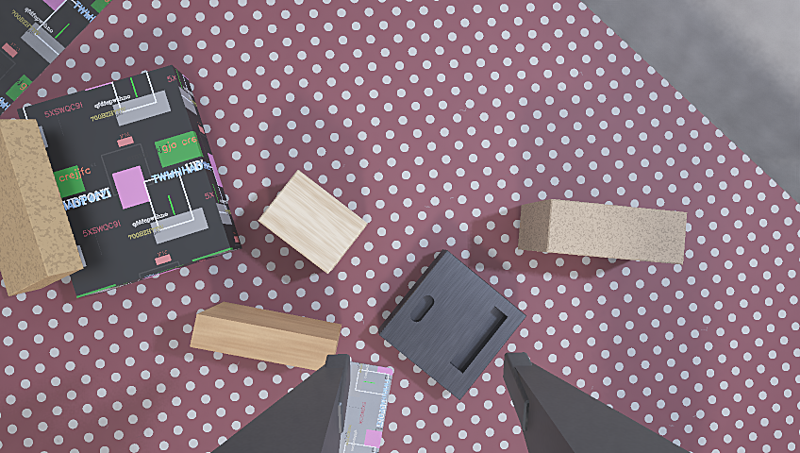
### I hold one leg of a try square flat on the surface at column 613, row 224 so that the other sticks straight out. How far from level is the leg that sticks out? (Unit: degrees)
About 90 degrees.

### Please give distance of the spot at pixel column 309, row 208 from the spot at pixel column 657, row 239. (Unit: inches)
About 9 inches.

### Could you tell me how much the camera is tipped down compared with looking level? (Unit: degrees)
About 86 degrees.

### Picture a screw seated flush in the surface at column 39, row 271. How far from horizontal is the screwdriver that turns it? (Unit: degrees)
About 51 degrees.

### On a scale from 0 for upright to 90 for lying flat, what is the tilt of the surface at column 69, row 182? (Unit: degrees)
About 90 degrees.

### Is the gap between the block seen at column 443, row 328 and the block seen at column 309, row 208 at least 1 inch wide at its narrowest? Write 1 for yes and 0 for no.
1

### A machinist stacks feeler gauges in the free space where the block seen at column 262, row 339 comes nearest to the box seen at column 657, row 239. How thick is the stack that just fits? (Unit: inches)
About 6 inches.

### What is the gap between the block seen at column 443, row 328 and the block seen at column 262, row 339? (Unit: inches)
About 1 inch.

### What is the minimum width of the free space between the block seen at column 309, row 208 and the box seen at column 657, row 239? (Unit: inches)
About 5 inches.

